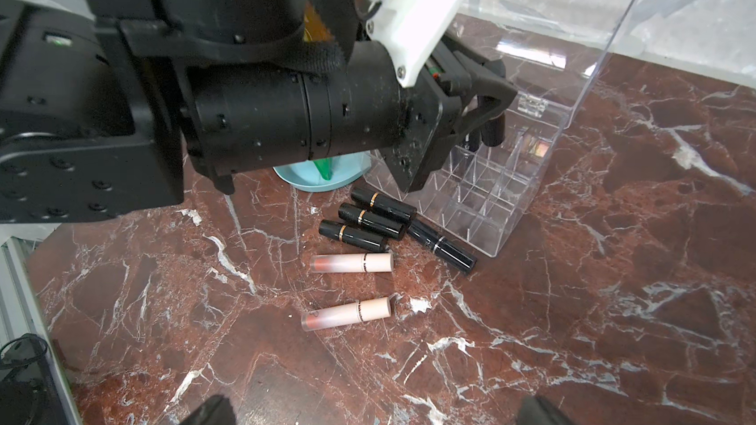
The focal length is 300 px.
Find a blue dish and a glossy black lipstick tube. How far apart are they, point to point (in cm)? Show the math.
Blue dish: pixel (350, 167), depth ≈ 39.0 cm
Glossy black lipstick tube: pixel (430, 238), depth ≈ 30.9 cm
Gap in the image plane ≈ 12.3 cm
Depth gap = 39.0 - 30.9 = 8.1 cm
Straight-line distance = √(gap in the image plane² + depth gap²) = √(12.3² + 8.1²) = 14.7 cm
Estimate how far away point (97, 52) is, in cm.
12.2
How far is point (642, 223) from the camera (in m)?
0.28
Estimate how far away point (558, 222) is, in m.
0.30
